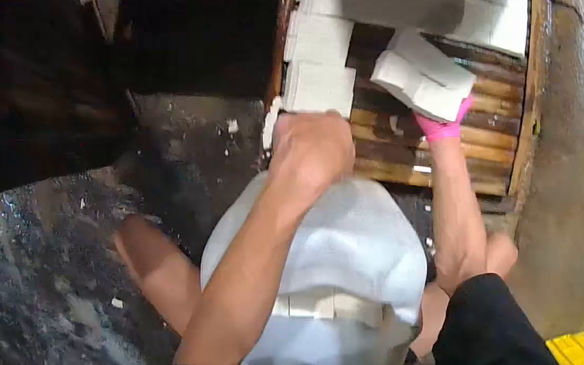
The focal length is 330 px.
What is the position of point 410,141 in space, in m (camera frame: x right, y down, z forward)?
(0.234, -0.081, 0.615)

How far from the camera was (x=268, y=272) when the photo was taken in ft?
0.935

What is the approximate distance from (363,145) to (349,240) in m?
0.376

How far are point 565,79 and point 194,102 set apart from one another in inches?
35.45

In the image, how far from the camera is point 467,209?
16.30 inches

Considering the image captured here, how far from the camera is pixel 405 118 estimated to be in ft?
1.995

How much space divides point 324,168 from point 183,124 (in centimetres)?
53.3

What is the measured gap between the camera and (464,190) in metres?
0.430

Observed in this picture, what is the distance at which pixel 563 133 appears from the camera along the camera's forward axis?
593 millimetres

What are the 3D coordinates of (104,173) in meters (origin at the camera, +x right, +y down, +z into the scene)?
(-0.500, -0.012, 0.761)

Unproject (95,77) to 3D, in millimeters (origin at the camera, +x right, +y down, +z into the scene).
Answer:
(-520, -246, 702)

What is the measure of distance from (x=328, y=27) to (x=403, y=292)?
475 mm

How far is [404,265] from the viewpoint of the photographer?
354 mm

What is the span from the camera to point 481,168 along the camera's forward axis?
23.82 inches

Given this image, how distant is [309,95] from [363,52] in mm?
133

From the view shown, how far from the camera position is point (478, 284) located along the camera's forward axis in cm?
30.5

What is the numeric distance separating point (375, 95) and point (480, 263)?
14.62 inches

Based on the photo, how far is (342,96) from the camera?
593mm
